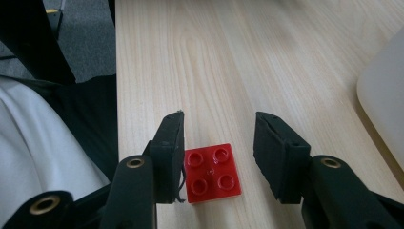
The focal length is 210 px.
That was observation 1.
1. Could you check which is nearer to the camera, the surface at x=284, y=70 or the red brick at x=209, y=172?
I'd say the red brick at x=209, y=172.
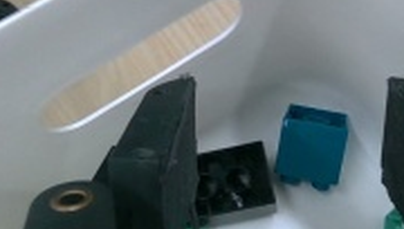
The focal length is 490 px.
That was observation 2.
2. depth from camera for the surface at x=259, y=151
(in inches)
That's 9.2 in.
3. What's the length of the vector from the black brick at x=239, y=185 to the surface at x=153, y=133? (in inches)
I get 6.1 in.
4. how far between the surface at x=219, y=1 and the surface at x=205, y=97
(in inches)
I'd say 4.3 in.
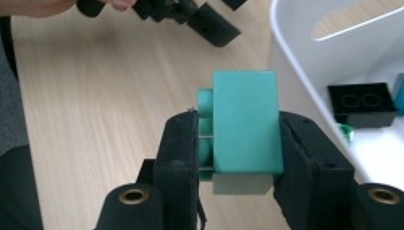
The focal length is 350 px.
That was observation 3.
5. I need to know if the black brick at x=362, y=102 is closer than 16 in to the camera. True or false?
True.
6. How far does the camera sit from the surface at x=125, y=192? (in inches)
About 2.8 in.
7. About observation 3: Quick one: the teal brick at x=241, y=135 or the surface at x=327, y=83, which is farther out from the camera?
The surface at x=327, y=83 sits farther back.
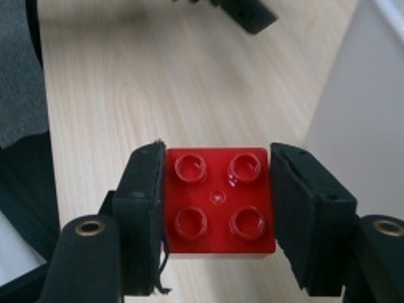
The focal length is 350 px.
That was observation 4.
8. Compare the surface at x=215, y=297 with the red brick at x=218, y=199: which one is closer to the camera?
The red brick at x=218, y=199, it seems.
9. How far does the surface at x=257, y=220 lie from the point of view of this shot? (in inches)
It's about 3.9 in away.
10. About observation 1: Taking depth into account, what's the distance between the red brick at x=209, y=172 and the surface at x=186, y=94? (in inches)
About 2.8 in apart.
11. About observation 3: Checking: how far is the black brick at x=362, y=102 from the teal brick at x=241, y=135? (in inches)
About 8.3 in apart.
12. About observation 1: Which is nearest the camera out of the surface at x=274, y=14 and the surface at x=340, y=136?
The closer one is the surface at x=340, y=136.
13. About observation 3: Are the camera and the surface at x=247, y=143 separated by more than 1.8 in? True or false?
True.
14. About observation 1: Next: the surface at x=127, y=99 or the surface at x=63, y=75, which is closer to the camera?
Going with the surface at x=127, y=99.
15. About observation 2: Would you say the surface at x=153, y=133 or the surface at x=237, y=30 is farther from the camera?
That would be the surface at x=237, y=30.
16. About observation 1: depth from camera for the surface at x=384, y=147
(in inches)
Around 5.8 in.
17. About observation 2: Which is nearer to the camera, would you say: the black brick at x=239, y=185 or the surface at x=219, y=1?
Should be the black brick at x=239, y=185.
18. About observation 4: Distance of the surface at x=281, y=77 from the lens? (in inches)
Close to 11.6 in.
